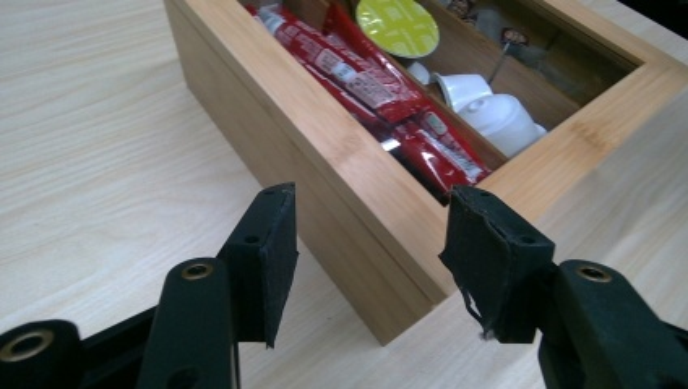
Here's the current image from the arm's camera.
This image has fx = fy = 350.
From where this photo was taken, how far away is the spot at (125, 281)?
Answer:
Roughly 183 mm
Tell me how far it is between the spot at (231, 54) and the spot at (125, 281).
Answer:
Roughly 128 mm
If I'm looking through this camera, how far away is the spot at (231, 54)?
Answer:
Roughly 163 mm
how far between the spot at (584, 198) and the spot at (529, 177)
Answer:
Roughly 154 mm
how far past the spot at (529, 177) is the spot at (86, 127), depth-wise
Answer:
Roughly 88 mm
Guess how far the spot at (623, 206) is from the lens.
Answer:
Roughly 260 mm
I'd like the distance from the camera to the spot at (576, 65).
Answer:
Roughly 240 mm
